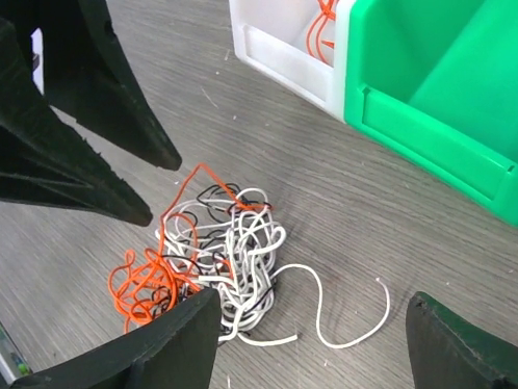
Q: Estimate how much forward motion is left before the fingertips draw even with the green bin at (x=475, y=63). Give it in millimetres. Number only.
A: 174
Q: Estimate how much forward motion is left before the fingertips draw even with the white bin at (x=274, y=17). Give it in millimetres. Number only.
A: 255
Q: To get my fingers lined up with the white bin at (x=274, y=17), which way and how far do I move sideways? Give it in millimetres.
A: 29 left
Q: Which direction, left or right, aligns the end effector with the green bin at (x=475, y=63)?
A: right
